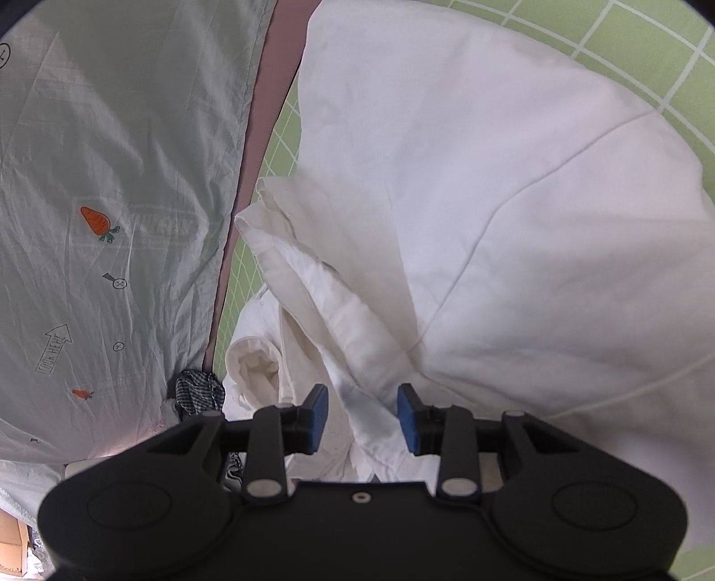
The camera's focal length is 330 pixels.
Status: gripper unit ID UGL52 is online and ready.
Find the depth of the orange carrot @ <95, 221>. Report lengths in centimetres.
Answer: 31.1 cm
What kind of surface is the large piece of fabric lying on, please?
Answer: A green surface with white grid lines
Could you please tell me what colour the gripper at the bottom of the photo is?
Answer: Black
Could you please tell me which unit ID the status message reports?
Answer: The status message reports unit ID UGL52.
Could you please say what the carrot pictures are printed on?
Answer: The grey fabric on the left
